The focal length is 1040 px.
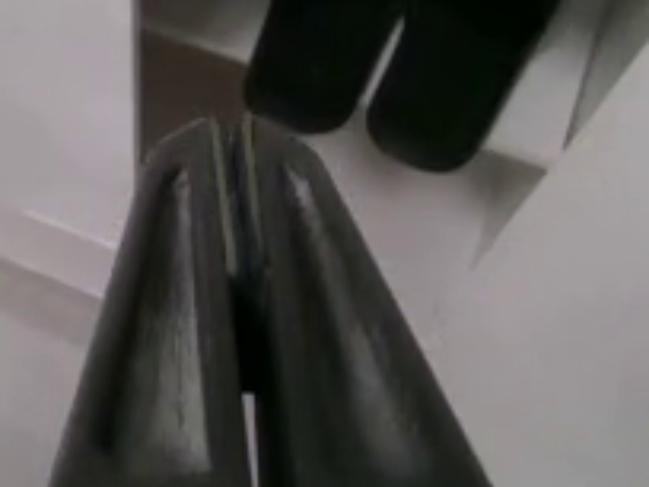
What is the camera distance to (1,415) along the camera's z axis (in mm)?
937

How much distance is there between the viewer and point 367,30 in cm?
68.7

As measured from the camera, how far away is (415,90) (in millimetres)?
683

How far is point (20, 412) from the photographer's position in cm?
94.1
